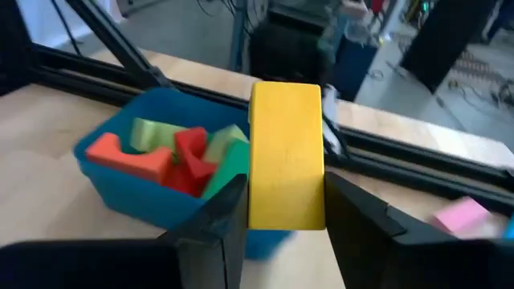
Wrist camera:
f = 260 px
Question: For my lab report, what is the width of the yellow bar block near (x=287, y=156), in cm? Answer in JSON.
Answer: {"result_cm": 2.9}

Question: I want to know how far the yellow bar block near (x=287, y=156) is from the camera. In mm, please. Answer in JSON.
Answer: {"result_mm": 102}

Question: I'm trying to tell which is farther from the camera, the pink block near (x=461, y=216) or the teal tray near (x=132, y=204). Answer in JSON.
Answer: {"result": "pink block"}

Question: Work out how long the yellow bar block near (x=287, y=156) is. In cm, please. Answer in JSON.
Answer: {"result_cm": 5.8}

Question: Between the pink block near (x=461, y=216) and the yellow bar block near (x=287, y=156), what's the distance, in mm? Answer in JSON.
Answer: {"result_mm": 292}

